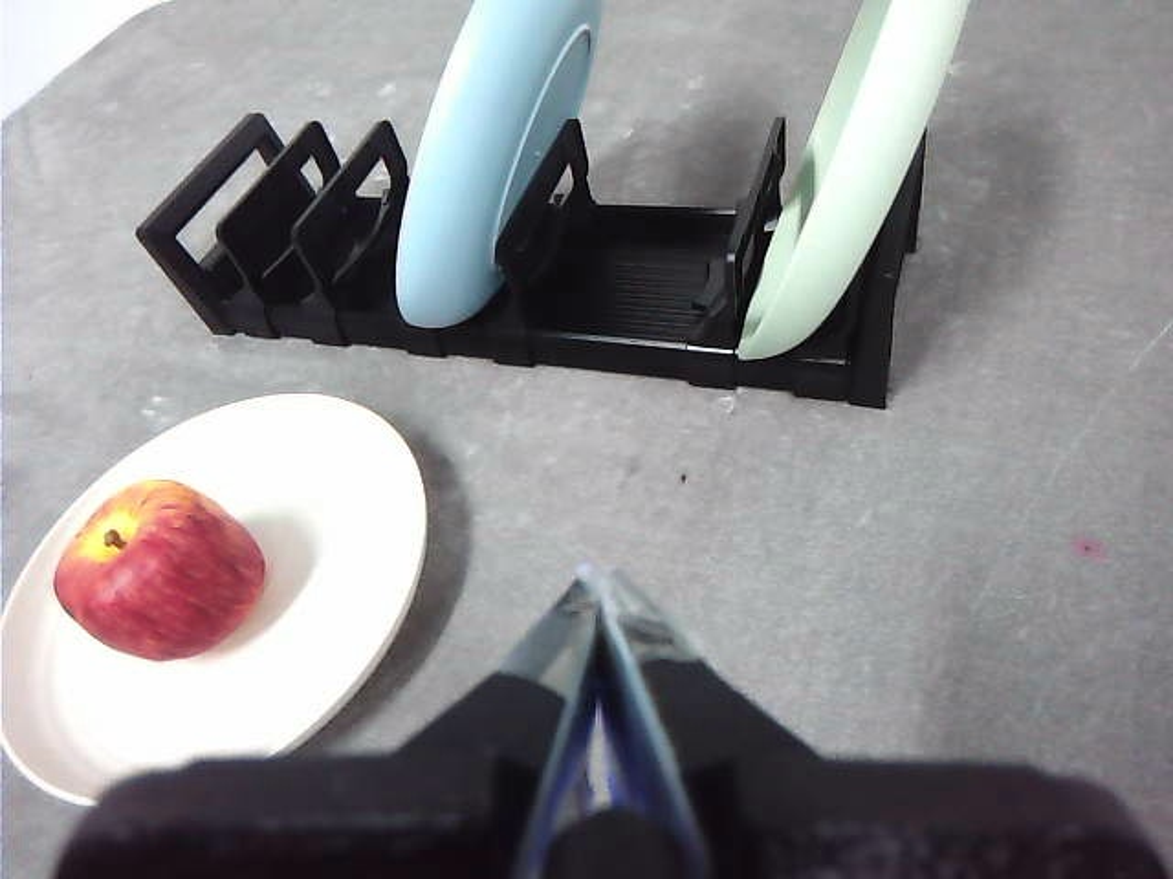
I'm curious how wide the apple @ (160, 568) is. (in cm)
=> 7.4cm.
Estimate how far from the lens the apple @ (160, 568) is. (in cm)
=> 32.2cm.
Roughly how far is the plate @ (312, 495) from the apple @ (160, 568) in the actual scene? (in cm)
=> 9.5cm.
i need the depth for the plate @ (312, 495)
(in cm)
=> 41.1cm.
